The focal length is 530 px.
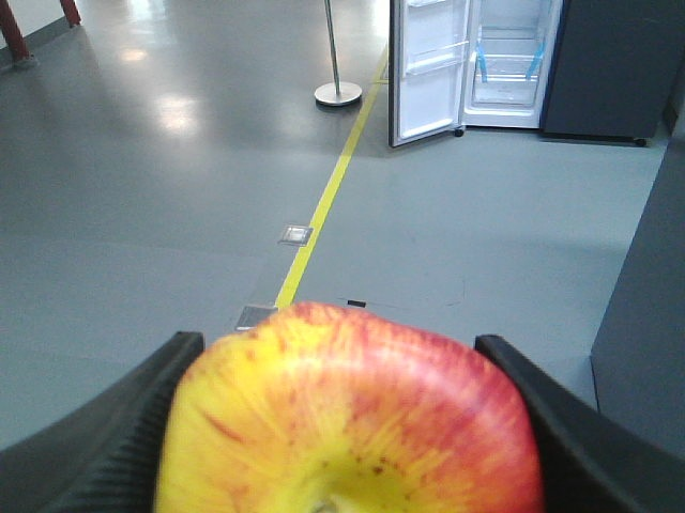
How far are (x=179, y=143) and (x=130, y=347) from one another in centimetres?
135.3

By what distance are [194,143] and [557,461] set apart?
2.79 meters

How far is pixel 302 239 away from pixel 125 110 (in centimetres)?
169.8

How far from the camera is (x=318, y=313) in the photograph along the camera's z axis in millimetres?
96

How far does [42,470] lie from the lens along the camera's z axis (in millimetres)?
67

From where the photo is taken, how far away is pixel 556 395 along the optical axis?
3.64 inches

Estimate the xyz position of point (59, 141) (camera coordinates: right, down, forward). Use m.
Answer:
(-1.488, -0.520, 2.821)

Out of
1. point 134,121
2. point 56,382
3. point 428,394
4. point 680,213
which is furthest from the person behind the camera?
point 134,121

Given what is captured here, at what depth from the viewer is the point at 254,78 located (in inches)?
131.02

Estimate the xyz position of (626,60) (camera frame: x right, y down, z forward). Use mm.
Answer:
(1170, -734, 2172)

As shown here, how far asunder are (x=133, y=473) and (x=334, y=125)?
108.01 inches

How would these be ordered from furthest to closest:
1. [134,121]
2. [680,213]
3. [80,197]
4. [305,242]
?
[134,121] > [80,197] > [305,242] > [680,213]

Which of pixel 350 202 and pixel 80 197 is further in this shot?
pixel 80 197

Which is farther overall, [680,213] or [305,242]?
[305,242]

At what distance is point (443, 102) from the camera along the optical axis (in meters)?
2.41

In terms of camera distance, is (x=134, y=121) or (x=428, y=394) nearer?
(x=428, y=394)

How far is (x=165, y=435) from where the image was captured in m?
0.09

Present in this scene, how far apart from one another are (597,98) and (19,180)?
2664 millimetres

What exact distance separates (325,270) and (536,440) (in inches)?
70.68

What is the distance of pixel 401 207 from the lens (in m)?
2.14

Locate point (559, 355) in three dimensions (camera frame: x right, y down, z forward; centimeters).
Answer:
(63.2, 33.6, 153.3)

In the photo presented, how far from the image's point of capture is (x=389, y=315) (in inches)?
66.49

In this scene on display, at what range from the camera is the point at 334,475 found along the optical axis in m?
0.08
